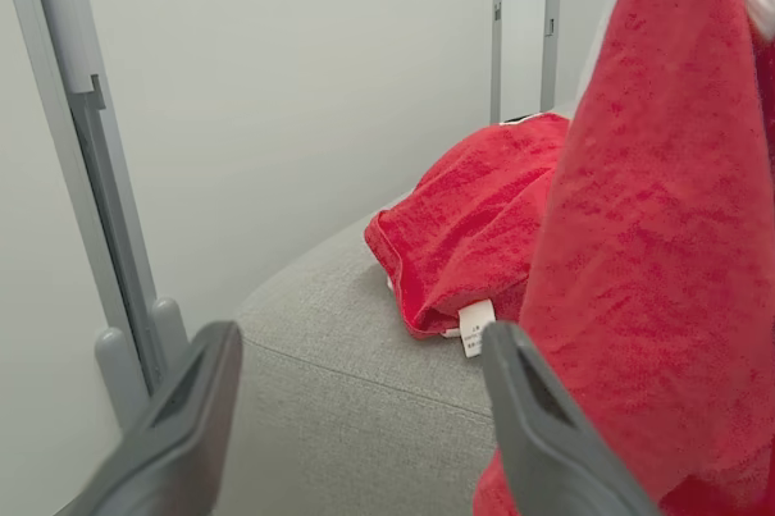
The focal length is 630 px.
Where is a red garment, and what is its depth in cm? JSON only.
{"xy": [469, 225], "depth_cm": 40.5}
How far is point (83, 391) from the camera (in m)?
0.676
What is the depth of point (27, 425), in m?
0.623
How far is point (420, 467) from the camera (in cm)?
38.0
